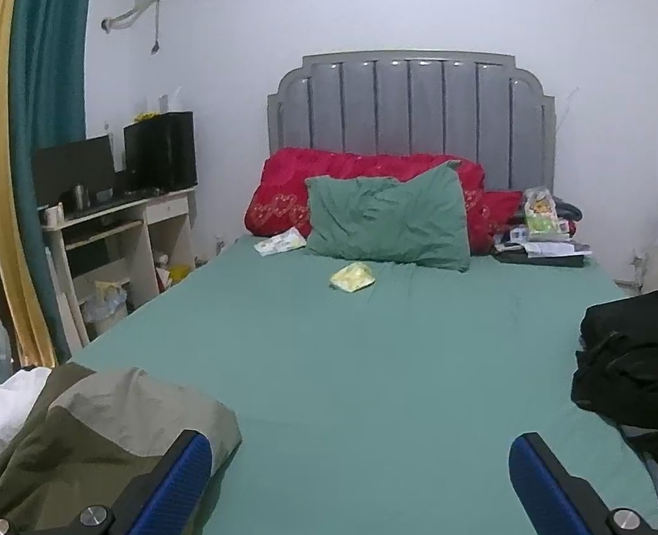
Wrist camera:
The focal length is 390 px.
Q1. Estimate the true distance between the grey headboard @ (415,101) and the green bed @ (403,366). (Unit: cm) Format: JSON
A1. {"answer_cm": 143.7}

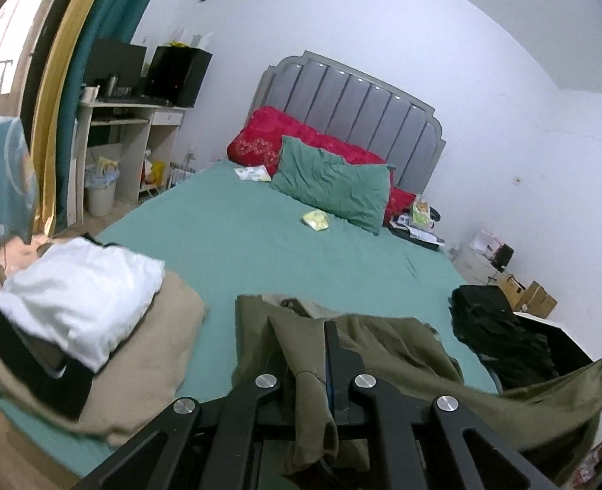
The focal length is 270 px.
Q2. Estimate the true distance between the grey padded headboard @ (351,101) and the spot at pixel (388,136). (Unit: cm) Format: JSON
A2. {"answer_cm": 36.2}

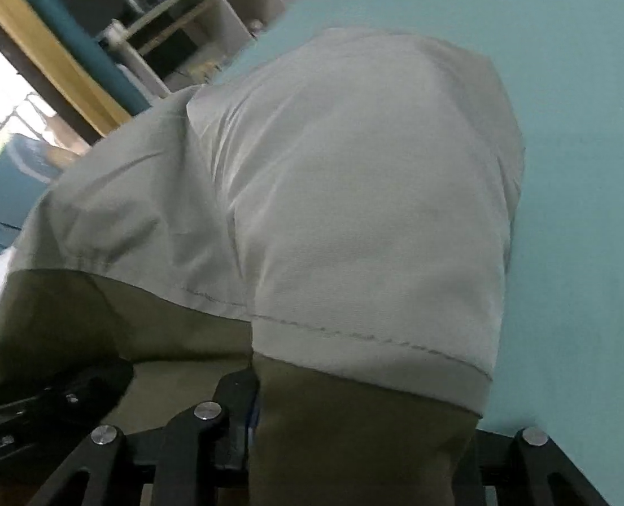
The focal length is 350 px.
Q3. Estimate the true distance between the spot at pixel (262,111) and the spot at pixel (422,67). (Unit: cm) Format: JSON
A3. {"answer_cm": 5.1}

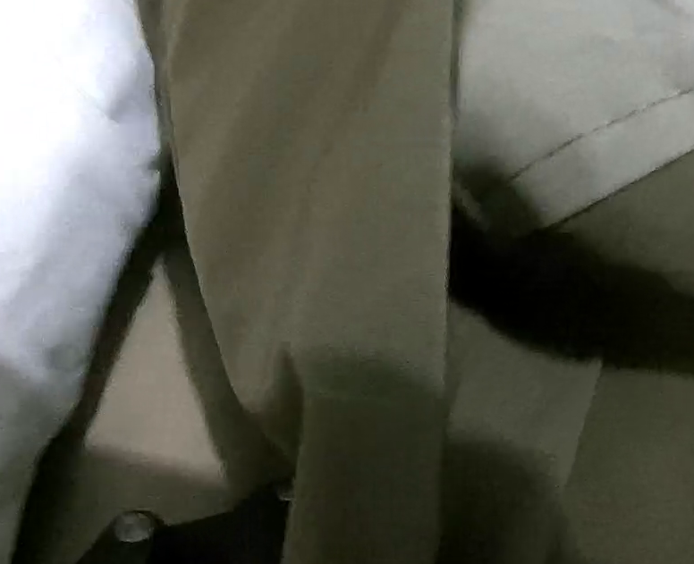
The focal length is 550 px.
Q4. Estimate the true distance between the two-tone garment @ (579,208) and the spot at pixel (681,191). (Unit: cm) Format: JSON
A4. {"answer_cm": 1.6}

